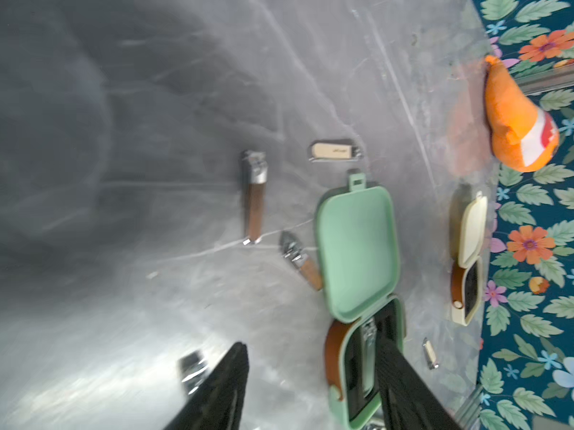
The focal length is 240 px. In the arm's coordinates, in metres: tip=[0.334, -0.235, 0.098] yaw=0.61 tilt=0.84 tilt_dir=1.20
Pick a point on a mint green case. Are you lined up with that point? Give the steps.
Mint green case: pixel (357, 252)
Spot straight below the gripper: (230, 296)
Gap right in the picture ≈ 0.128 m
Gap up in the picture ≈ 0.010 m
Picture right, in the arm's axes = (cos(yaw), sin(yaw)) = (cos(0.61), sin(0.61)) = (0.820, 0.573)
Picture up, in the arm's axes = (-sin(yaw), cos(yaw)) = (-0.573, 0.820)
Move = gap right × picture right + gap up × picture up = 0.128 × (0.820, 0.573) + 0.010 × (-0.573, 0.820) = (0.099, 0.082) m
Goal = tip + move = (0.334, -0.235) + (0.099, 0.082) = (0.433, -0.153) m
Distance to move = √(0.099² + 0.082²) = 0.129 m
Lined up (within 0.02 m)? 0.129 ≥ 0.02, so no
